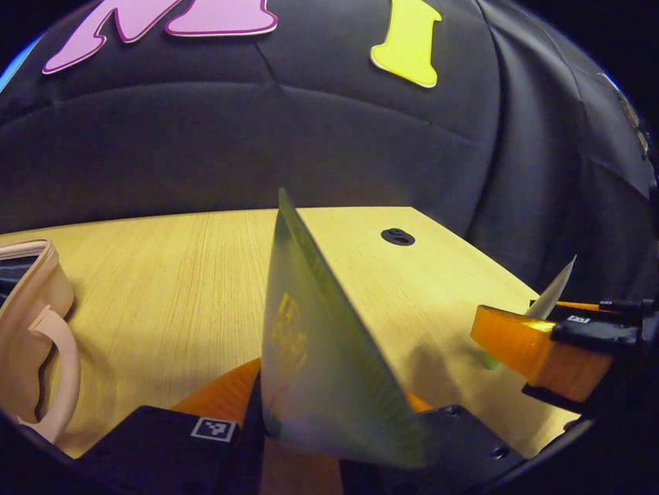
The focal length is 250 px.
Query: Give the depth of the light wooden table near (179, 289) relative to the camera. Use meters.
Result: 0.215 m
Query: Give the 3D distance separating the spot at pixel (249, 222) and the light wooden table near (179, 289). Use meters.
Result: 0.179 m
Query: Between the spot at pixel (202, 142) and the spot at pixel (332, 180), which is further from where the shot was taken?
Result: the spot at pixel (332, 180)
